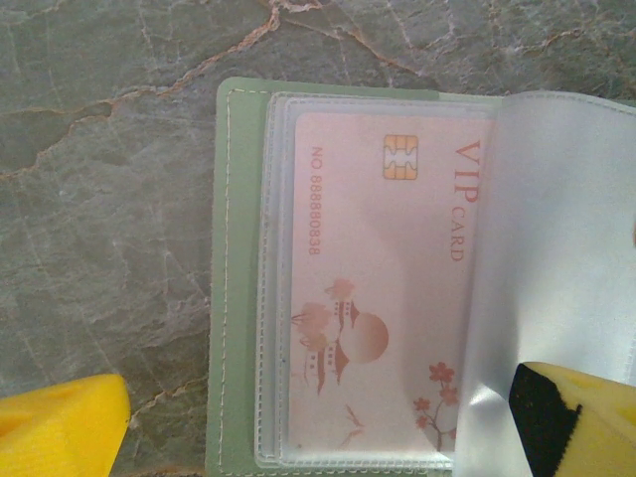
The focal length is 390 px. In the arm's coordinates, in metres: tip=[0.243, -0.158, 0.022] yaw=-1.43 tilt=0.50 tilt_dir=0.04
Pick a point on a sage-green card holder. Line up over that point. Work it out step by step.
Sage-green card holder: at (238, 298)
Where the gripper would land: (317, 378)
Gap right in the picture ≈ -0.019 m
Gap up in the picture ≈ 0.020 m
Picture right, in the arm's axes = (cos(yaw), sin(yaw)) = (cos(-1.43), sin(-1.43)) = (0.140, -0.990)
Picture up, in the arm's axes = (-sin(yaw), cos(yaw)) = (0.990, 0.140)
Move = gap right · picture right + gap up · picture up = -0.019 · (0.140, -0.990) + 0.020 · (0.990, 0.140) = (0.017, 0.022) m
Target = tip + move = (0.243, -0.158) + (0.017, 0.022) = (0.260, -0.136) m
Distance to move = √(0.017² + 0.022²) = 0.028 m
Lined up already (within 0.02 m)? 0.028 ≥ 0.02, so no
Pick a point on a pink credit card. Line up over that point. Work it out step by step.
Pink credit card: at (378, 278)
Where the gripper would land: (317, 378)
Gap right in the picture ≈ 0.016 m
Gap up in the picture ≈ 0.025 m
Picture right, in the arm's axes = (cos(yaw), sin(yaw)) = (cos(-1.43), sin(-1.43)) = (0.140, -0.990)
Picture up, in the arm's axes = (-sin(yaw), cos(yaw)) = (0.990, 0.140)
Move = gap right · picture right + gap up · picture up = 0.016 · (0.140, -0.990) + 0.025 · (0.990, 0.140) = (0.027, -0.012) m
Target = tip + move = (0.243, -0.158) + (0.027, -0.012) = (0.270, -0.170) m
Distance to move = √(0.027² + (-0.012)²) = 0.030 m
Lined up already (within 0.02 m)? 0.030 ≥ 0.02, so no
